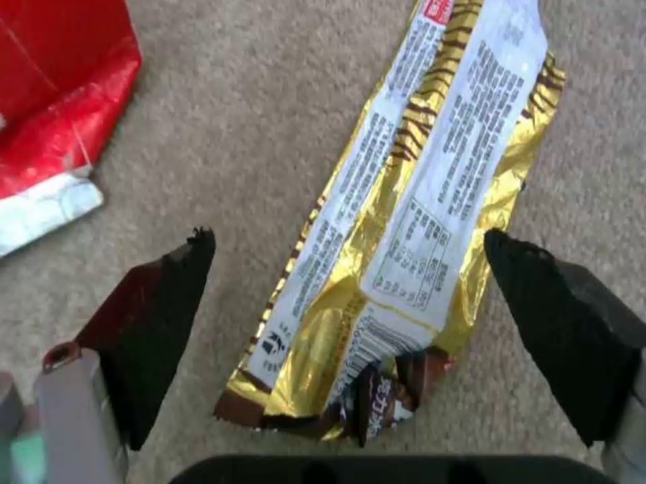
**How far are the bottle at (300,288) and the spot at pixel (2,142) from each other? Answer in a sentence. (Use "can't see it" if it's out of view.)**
can't see it

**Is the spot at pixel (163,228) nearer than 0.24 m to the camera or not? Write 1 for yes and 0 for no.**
1

